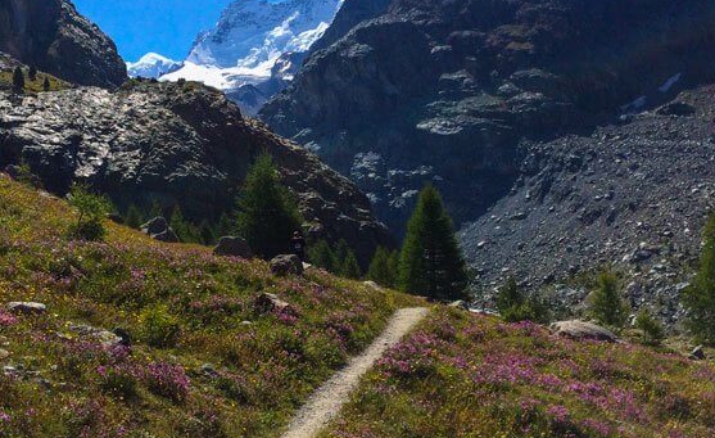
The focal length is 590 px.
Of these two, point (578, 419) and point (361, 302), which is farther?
point (361, 302)

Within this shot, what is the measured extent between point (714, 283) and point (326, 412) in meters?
39.8

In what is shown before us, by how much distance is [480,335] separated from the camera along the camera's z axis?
26766 millimetres

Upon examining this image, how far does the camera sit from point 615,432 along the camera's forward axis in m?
15.9

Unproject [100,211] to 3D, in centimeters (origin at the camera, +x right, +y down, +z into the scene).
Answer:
(-1196, -35, 2656)

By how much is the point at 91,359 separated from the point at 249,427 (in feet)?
13.2

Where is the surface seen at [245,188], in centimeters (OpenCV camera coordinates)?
(-1003, -275, 5206)

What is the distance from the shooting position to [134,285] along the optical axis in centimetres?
1995

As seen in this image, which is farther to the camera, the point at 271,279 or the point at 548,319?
the point at 548,319

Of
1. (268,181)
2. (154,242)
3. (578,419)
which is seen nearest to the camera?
(578,419)

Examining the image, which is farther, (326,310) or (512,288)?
(512,288)

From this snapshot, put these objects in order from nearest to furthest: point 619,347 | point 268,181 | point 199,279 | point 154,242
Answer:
point 199,279 → point 619,347 → point 154,242 → point 268,181

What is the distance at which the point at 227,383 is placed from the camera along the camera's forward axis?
1550 cm

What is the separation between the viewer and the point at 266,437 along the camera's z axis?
13933mm

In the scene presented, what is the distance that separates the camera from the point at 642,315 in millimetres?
42827

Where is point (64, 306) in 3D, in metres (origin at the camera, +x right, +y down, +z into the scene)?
(-8.61, 2.58, 16.75)

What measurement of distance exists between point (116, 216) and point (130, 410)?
129 feet

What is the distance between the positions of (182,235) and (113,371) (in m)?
62.9

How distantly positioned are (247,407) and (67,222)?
17.9 meters

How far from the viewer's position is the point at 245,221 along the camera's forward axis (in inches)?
1974

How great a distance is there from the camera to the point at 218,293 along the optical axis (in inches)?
867

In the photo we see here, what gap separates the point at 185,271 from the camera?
23204mm

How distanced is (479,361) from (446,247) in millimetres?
33838
